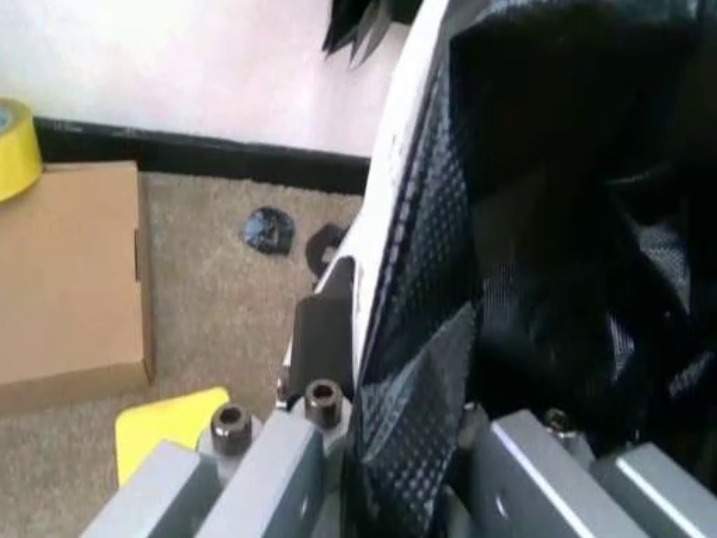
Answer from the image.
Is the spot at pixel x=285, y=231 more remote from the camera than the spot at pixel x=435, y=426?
Yes
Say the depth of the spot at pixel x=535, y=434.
8.3 centimetres
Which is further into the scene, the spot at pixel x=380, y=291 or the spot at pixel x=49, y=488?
The spot at pixel x=49, y=488
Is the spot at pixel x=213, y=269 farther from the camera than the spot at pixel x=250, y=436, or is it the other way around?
The spot at pixel x=213, y=269
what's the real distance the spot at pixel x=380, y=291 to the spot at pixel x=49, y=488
43.4 centimetres
